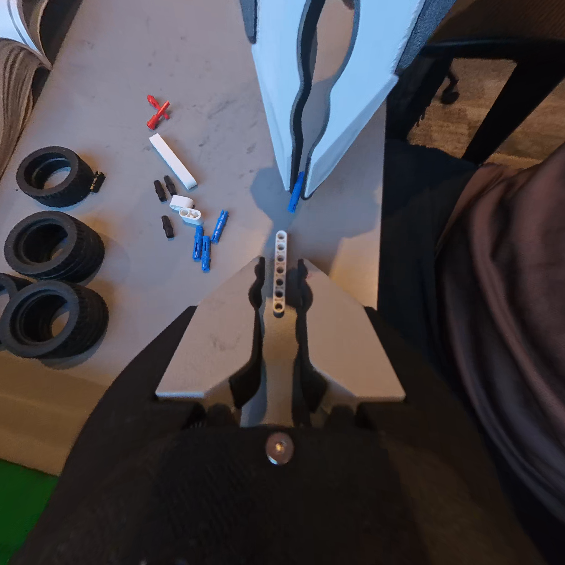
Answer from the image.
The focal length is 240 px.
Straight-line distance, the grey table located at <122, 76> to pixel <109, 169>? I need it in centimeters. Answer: 9.8 centimetres
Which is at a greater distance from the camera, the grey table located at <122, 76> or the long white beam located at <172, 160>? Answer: The grey table
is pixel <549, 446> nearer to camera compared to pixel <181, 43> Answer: Yep
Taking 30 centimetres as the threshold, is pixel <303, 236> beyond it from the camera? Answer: Nope
